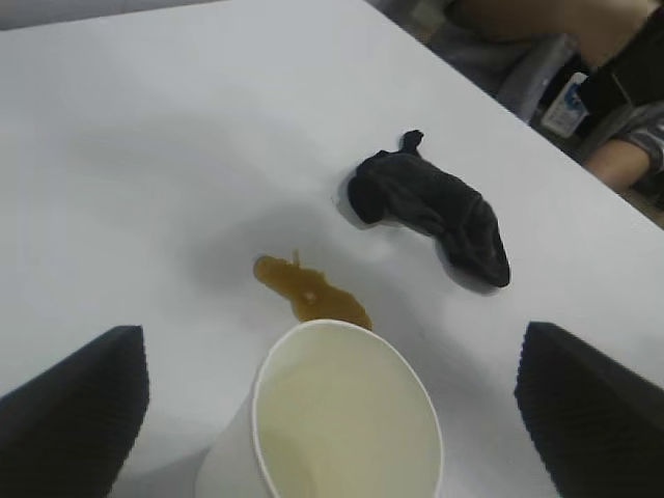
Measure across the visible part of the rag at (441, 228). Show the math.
Real size ≈ 13.8 cm
Edge pixels: (372, 157), (498, 287)
Size in the image = √((498 − 372)² + (287 − 157)²) = 181 px
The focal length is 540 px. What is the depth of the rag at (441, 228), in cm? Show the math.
Depth = focal length × real size ÷ size in the image = 540 × 13.8 ÷ 181 = 41.2 cm
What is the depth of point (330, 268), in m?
0.34
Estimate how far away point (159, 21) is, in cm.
43.6
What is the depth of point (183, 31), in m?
0.44
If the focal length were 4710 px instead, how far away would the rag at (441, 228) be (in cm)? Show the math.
Depth = focal length × real size ÷ size in the image = 4710 × 13.8 ÷ 181 = 359.1 cm
